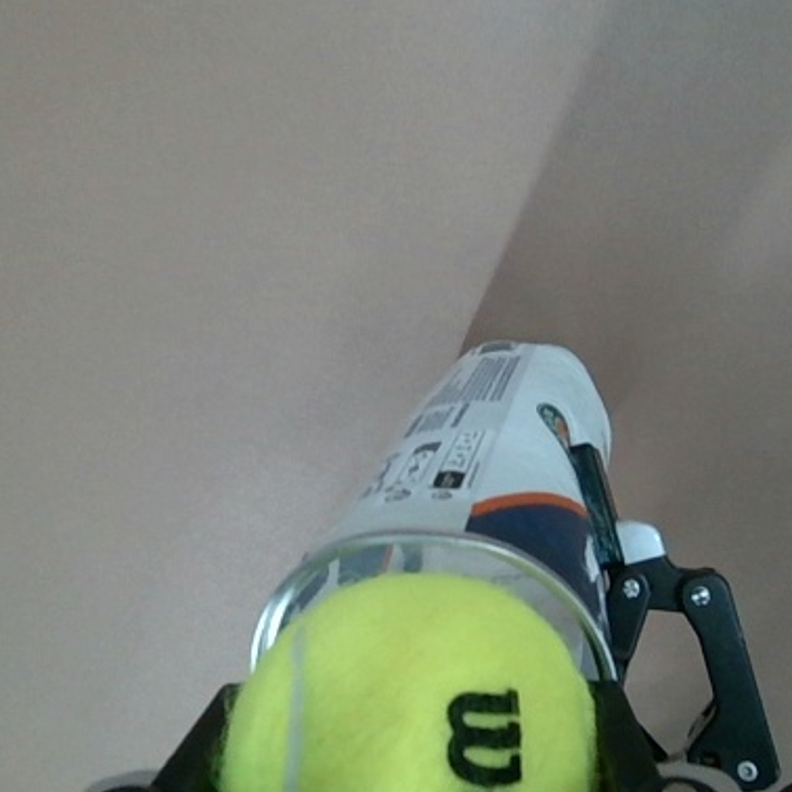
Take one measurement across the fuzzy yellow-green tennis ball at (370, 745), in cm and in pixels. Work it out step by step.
Actual size ≈ 5.9 cm
Edge pixels: (225, 745), (594, 745)
Size in the image = 594 − 225 = 369 px
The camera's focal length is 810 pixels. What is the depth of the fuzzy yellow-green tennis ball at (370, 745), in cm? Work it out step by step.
Depth = focal length × actual size ÷ size in the image = 810 × 5.9 ÷ 369 = 13.0 cm
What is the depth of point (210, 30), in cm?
31.0
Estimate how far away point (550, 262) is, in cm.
33.3
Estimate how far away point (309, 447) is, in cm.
37.3
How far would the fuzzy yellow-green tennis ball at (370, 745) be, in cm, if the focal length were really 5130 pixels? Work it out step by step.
Depth = focal length × actual size ÷ size in the image = 5130 × 5.9 ÷ 369 = 82.0 cm
